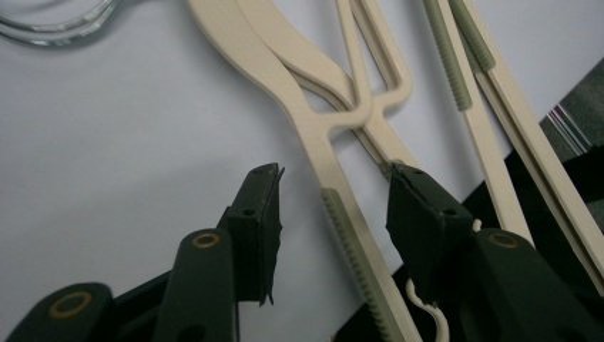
Q: Could you figure out which of point <259, 224> and point <104, 47> is farther away?
A: point <104, 47>
Q: How far does the camera sit from point <436, 240>? I need it in centimeters. No need to be exact. Digits only.
A: 7
Q: Is it point <371, 307> or point <429, 143> that's farther from the camera?
A: point <429, 143>
Q: Given point <577, 218> and point <17, 287>, return the one farther from the camera.
A: point <577, 218>
Q: Any idea how far point <436, 240> is from point <371, 307>? I need it in centimeters. No need to be exact. Digits only.
A: 4
